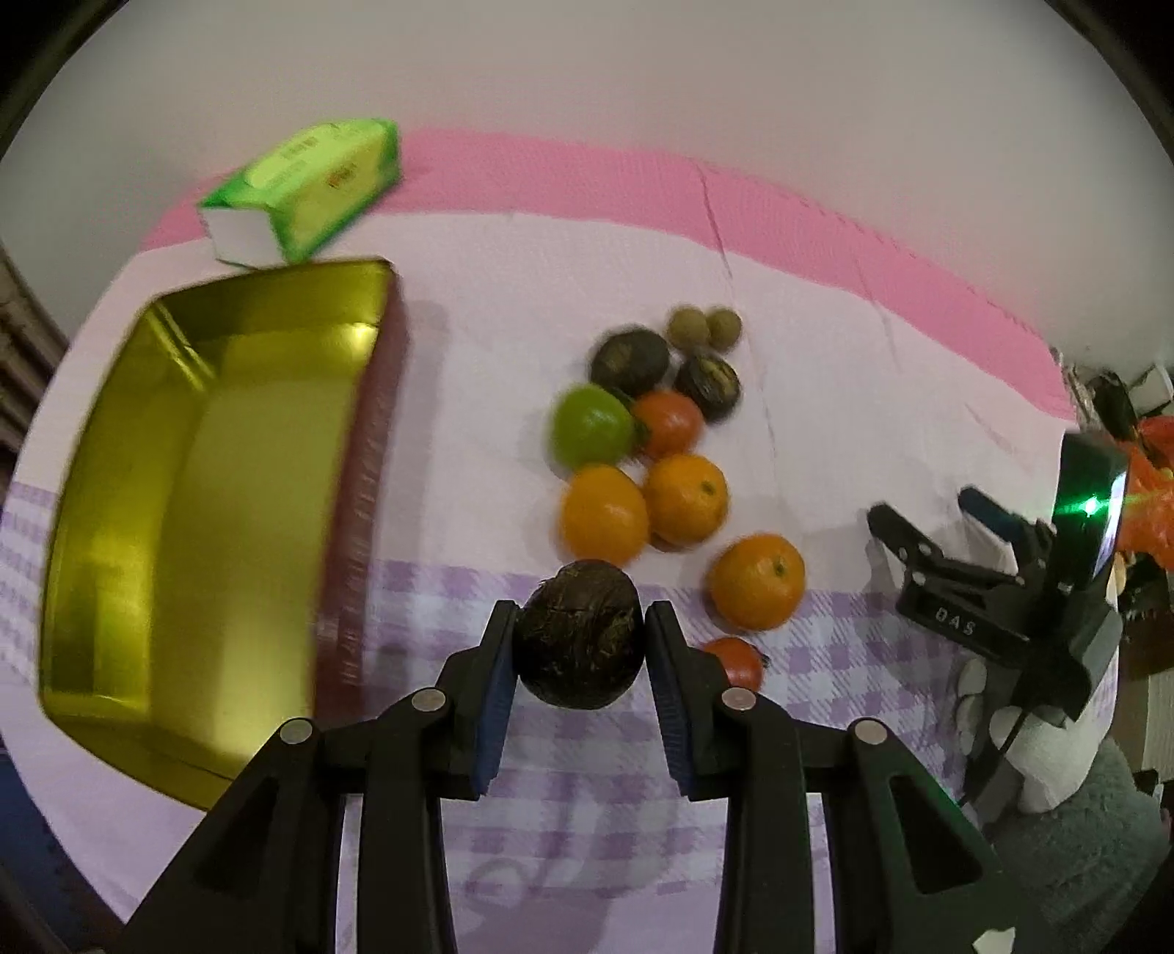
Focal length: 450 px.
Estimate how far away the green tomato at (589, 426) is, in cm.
18.9
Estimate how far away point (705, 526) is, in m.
0.179
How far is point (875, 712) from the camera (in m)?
0.179
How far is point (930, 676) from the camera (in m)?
0.189
